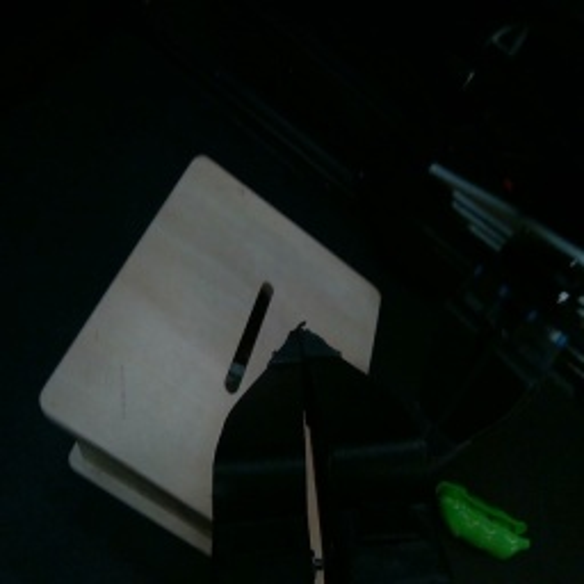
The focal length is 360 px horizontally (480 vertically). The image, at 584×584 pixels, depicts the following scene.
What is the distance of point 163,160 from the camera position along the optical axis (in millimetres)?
349

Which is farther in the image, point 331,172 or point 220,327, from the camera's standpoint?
point 331,172

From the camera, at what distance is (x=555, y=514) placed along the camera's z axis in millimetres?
387

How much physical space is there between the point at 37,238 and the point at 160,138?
136 mm

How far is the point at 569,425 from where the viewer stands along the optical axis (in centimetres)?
44.7

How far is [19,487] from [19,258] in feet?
0.400

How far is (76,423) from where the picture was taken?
5.87 inches

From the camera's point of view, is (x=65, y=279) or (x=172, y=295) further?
(x=65, y=279)

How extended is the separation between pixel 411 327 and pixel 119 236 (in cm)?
30.6

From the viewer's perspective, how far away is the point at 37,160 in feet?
0.964

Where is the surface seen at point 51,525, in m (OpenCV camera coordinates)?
(-0.147, 0.106, 0.215)

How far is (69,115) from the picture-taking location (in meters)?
0.322

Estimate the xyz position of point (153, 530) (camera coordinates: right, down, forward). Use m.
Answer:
(-0.093, 0.118, 0.236)

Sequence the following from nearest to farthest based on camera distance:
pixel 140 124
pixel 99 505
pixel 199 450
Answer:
pixel 199 450 → pixel 99 505 → pixel 140 124

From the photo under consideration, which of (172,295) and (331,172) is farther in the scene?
(331,172)

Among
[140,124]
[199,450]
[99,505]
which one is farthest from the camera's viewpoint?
[140,124]

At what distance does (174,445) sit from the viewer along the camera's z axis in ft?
0.529

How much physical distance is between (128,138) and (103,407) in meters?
0.249

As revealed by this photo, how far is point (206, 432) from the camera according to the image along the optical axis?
6.65 inches

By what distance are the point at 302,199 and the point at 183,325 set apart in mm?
263

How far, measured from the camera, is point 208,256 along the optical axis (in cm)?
19.8

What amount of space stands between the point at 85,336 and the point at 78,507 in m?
0.116

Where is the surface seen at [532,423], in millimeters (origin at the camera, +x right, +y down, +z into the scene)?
(286, 115, 422)
